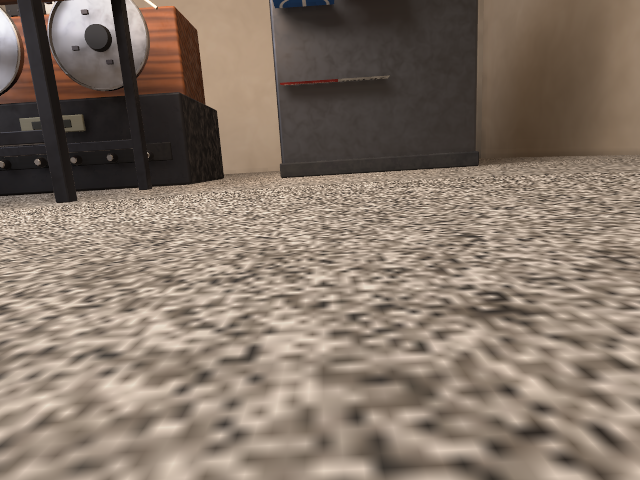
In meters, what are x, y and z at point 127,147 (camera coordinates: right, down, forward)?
(-0.832, -0.400, 1.698)

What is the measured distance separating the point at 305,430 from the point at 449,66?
88.67 inches

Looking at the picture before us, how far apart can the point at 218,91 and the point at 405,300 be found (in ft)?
16.121

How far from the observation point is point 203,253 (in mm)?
352

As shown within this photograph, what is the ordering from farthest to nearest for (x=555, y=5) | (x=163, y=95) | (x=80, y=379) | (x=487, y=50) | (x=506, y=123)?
(x=487, y=50)
(x=506, y=123)
(x=555, y=5)
(x=163, y=95)
(x=80, y=379)

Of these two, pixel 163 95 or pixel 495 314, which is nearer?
pixel 495 314

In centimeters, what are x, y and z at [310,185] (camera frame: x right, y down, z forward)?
(-3.1, -18.0, 129.7)

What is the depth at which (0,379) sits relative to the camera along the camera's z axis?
0.150 metres

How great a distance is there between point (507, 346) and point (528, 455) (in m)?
0.059

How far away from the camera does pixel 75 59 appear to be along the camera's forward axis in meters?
1.904

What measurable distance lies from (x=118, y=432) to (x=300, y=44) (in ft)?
7.163

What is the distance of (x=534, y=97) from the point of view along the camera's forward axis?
11.419 ft

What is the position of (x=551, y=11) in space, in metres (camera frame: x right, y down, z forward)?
(1.861, -1.837, 3.157)

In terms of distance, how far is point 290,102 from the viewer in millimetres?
2077

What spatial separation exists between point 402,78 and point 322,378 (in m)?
2.153

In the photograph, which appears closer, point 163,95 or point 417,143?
point 163,95

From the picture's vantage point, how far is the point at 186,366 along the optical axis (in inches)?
5.94

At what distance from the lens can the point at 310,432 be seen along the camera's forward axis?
11.0cm

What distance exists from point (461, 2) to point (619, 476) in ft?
7.722

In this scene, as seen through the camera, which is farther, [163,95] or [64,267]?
[163,95]

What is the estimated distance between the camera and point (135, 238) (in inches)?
17.95

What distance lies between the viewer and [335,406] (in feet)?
0.396

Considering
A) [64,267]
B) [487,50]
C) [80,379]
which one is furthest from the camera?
[487,50]
